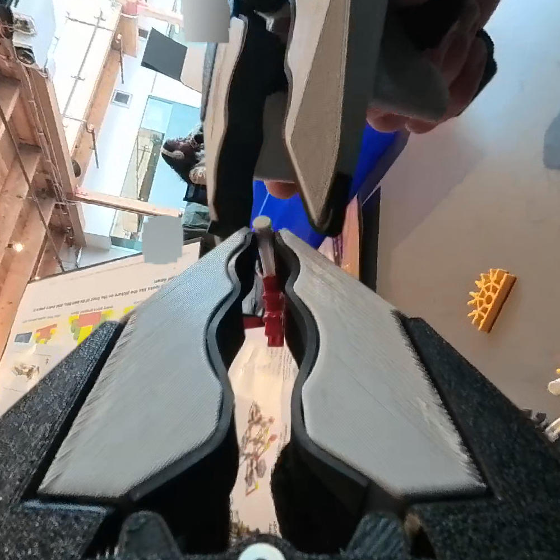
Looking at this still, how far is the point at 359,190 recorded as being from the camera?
0.54m

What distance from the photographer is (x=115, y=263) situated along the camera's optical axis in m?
0.50

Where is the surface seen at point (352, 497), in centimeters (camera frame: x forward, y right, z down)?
(6.7, 1.1, 3.2)

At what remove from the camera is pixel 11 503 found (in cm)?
6.1

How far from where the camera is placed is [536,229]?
255mm

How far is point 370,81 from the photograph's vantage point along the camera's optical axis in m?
0.12

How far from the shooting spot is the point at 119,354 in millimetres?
86

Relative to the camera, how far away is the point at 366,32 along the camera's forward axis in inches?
4.53

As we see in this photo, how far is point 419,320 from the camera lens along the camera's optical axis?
0.10 m

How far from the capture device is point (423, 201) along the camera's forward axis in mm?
384
